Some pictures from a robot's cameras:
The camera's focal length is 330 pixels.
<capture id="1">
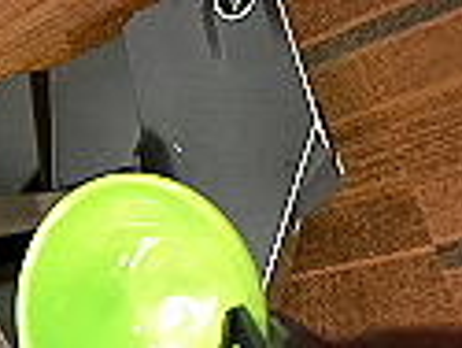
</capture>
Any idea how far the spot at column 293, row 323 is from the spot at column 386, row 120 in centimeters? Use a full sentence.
The direct distance between the spot at column 293, row 323 and the spot at column 386, row 120 works out to 62.3 cm.

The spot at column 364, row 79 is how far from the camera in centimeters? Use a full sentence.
In camera coordinates, the spot at column 364, row 79 has a depth of 67.2 cm.

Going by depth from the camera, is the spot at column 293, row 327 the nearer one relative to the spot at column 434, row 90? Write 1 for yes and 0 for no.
1

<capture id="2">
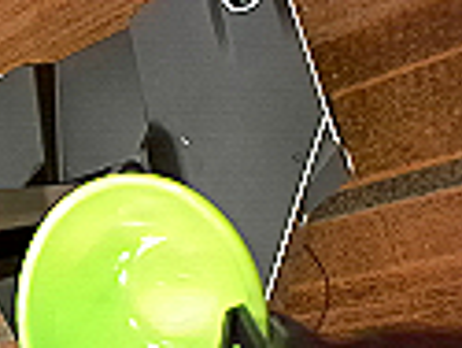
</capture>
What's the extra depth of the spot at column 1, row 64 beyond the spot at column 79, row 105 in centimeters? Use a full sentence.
Measured from the camera, the spot at column 1, row 64 sits behind the spot at column 79, row 105 by 34.7 cm.

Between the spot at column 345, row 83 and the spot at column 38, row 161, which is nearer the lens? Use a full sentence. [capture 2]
Of the two, the spot at column 38, row 161 and the spot at column 345, row 83, the one nearest the camera is the spot at column 38, row 161.

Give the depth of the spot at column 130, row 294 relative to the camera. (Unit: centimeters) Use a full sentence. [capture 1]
The spot at column 130, row 294 lies at roughly 17.1 cm from the camera.

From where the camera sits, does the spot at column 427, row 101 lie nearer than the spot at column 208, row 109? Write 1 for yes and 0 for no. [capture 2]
0

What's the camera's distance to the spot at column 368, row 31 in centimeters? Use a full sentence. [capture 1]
Relative to the camera, the spot at column 368, row 31 sits at a depth of 67.1 cm.

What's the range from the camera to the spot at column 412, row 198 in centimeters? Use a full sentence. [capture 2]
The z-distance from the camera to the spot at column 412, row 198 is 65.0 cm.

